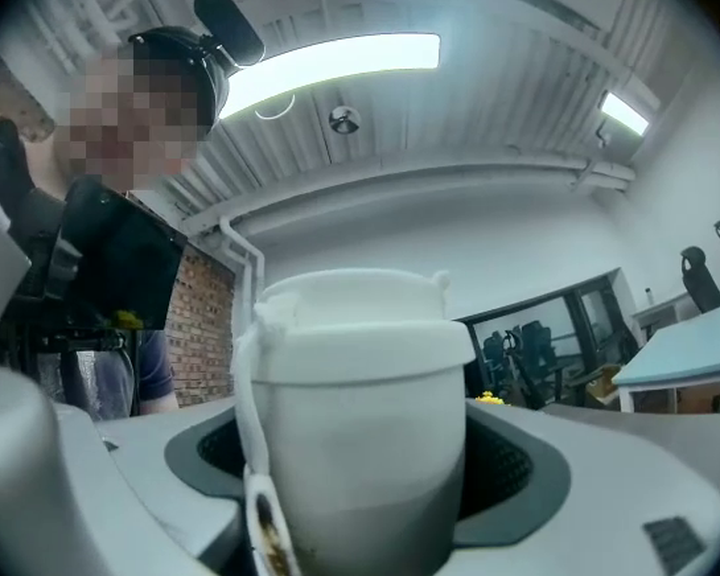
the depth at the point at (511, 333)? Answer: 162.0 centimeters
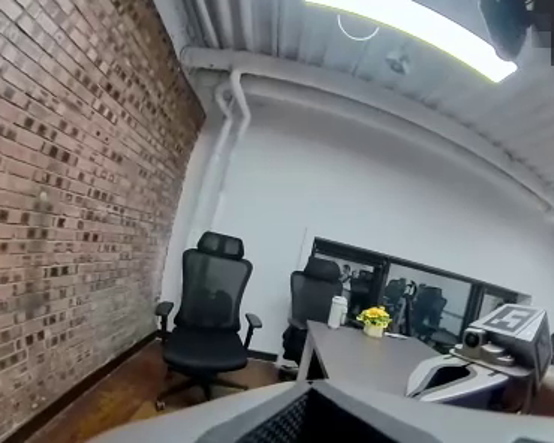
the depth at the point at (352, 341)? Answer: 98.3 centimeters
